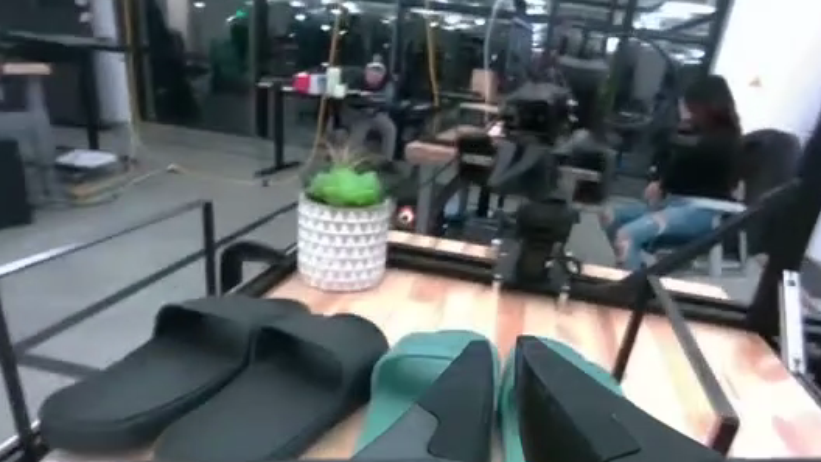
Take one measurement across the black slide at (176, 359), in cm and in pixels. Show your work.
Physical span ≈ 17.4 cm
Opposite edges: (64, 448), (254, 299)
Apparent span = sqrt((254 - 64)^2 + (448 - 299)^2) = 241 px
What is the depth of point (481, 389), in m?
0.079
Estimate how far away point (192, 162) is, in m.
4.380
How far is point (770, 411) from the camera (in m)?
0.586
